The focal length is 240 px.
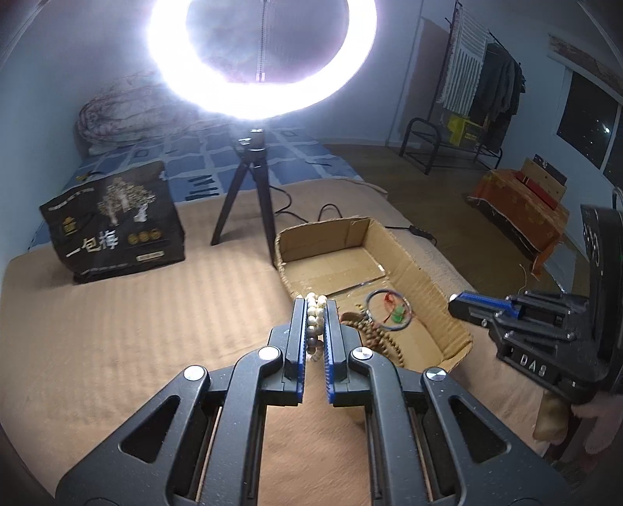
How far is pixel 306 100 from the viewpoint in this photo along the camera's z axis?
0.841 ft

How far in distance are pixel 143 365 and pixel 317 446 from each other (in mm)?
224

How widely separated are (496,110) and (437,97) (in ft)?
2.237

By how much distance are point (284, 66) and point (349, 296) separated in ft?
1.038

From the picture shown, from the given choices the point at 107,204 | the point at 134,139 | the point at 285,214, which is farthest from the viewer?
the point at 134,139

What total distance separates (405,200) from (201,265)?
1229mm

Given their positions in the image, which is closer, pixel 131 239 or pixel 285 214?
pixel 131 239

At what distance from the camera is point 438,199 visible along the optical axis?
1392mm

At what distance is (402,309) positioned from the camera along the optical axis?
324 millimetres

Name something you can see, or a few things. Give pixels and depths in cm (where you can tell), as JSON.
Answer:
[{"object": "cream pearl necklace", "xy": [313, 315]}, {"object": "black tripod", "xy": [263, 194], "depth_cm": 32.7}, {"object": "cardboard box", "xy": [412, 269], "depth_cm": 32.6}, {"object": "tan blanket", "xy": [155, 331], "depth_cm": 25.2}, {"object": "black printed bag", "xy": [116, 222], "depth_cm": 26.9}]

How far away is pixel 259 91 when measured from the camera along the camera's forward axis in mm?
235

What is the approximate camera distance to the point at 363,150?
6.049 feet

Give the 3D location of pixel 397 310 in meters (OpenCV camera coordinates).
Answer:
(0.123, 0.093, 0.324)

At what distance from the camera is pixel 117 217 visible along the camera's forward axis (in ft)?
0.872

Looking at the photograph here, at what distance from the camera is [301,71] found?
23.0cm

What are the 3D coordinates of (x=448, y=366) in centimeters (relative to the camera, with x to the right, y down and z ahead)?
(15.9, 14.1, 22.2)

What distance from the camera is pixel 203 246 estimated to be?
1.243 ft

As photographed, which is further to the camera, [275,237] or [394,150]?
[394,150]
